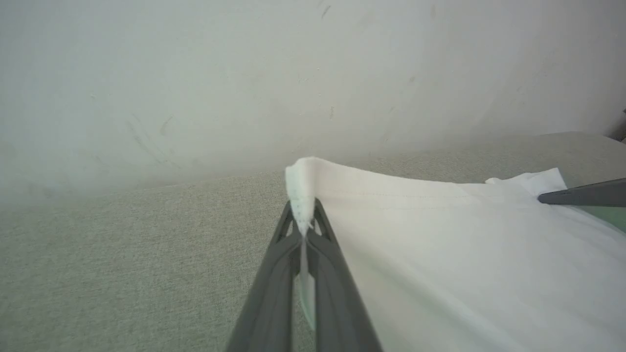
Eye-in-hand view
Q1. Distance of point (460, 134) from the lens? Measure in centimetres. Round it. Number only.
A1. 48

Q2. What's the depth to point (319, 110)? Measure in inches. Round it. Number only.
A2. 15

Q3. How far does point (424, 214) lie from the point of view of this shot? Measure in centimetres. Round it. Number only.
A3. 24

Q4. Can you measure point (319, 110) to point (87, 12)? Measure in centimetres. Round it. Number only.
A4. 28

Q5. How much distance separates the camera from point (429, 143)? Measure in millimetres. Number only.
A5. 480

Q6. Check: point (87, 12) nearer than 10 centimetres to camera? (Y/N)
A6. N

